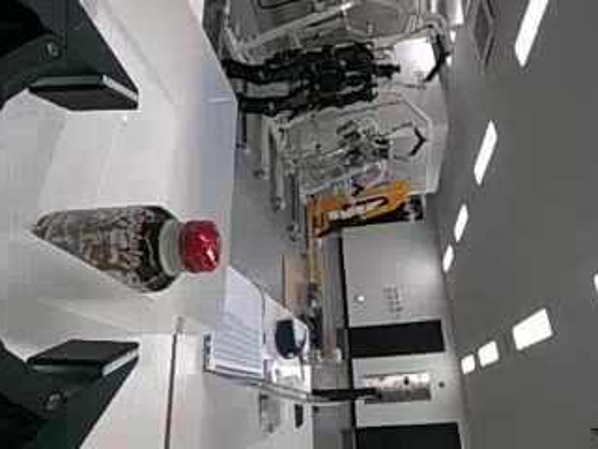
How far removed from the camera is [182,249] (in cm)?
26.2

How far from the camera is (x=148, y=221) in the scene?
0.265m

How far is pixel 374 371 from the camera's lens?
7020 mm

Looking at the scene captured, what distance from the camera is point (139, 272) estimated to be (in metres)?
0.263

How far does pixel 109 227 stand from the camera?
263 millimetres

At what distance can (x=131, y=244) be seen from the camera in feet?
0.849
